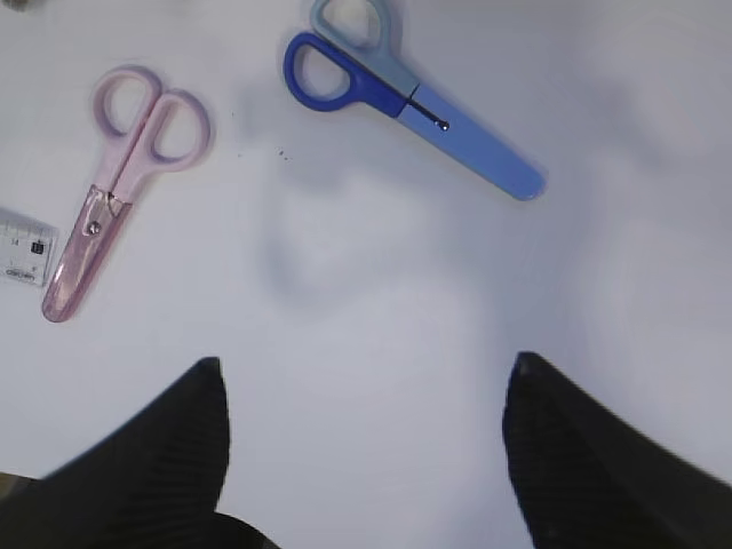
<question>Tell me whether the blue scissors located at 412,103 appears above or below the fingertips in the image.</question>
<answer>above</answer>
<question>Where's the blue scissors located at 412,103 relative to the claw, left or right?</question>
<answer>right</answer>
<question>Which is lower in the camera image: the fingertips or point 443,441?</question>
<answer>point 443,441</answer>
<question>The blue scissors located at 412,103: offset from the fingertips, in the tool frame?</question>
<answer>0.9 inches right, 1.3 inches up and 5.5 inches forward</answer>
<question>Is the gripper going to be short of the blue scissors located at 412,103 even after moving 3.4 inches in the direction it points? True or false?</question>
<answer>true</answer>
